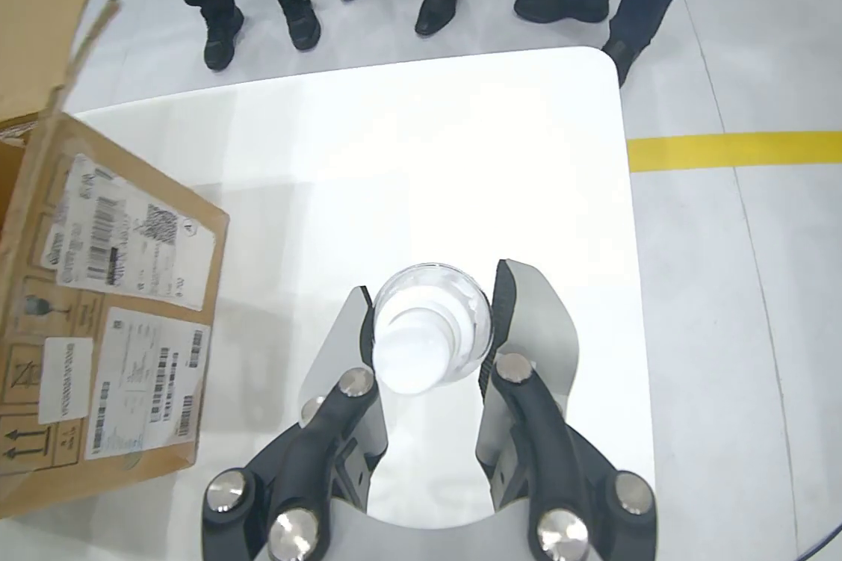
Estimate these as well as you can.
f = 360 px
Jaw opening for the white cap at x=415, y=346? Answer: The white cap at x=415, y=346: about 2.1 centimeters.
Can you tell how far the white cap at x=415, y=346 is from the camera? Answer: Maybe 8.8 centimeters.
